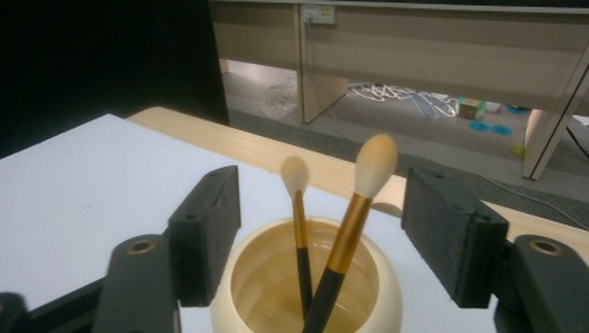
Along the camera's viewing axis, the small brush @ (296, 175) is 18.6 cm out.
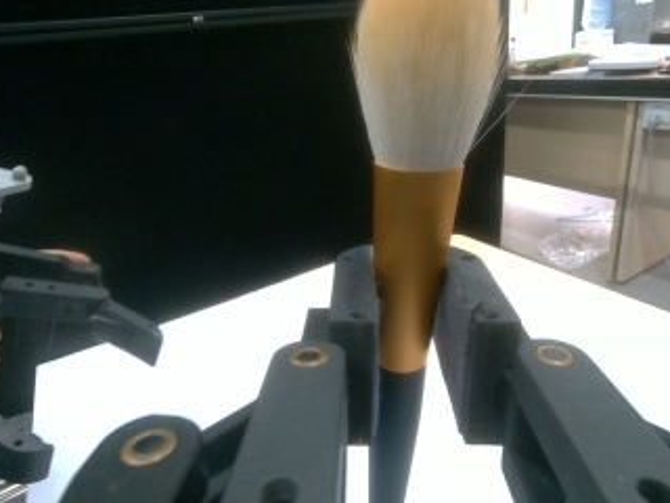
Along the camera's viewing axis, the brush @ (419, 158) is 8.3 cm out.
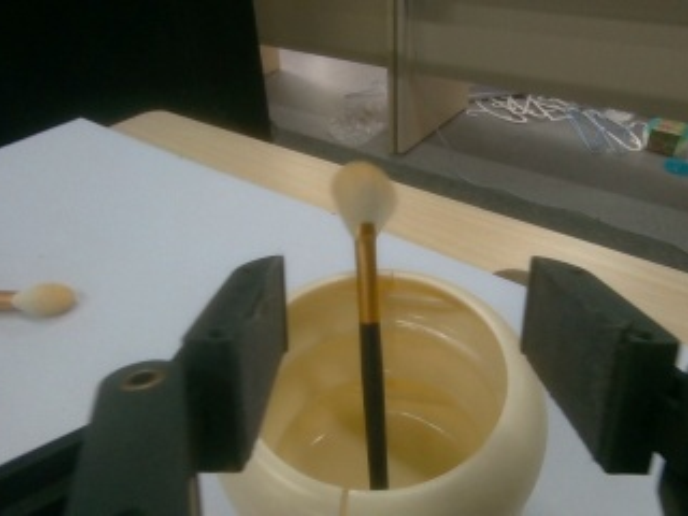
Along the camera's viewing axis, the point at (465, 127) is 200.7 cm out.
